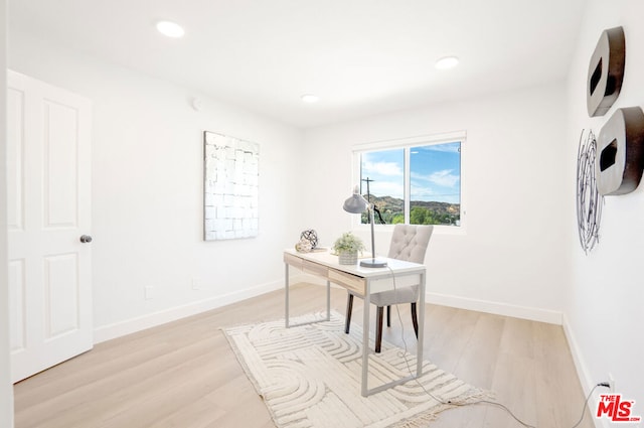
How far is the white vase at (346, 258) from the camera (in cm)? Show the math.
Edges: (338, 258), (358, 258)
Real size ≈ 14.0 cm
Apparent size = 358 - 338 = 20 px
Focal length ≈ 310 px
Distance = focal length · real size / apparent size = 310 · 14.0 / 20 = 217.0 cm
